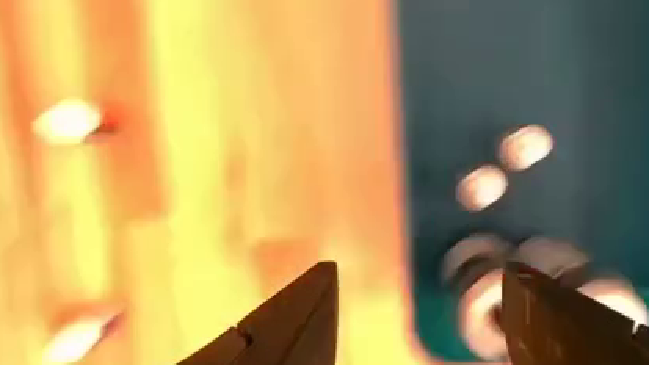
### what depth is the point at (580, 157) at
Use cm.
26.3 cm

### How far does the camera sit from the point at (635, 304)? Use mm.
178 mm

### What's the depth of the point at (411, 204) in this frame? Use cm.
27.8 cm

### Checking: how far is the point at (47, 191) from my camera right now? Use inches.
12.2 in

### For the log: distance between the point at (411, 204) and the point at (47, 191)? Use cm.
21.1 cm

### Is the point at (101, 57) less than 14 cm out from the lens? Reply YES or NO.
NO

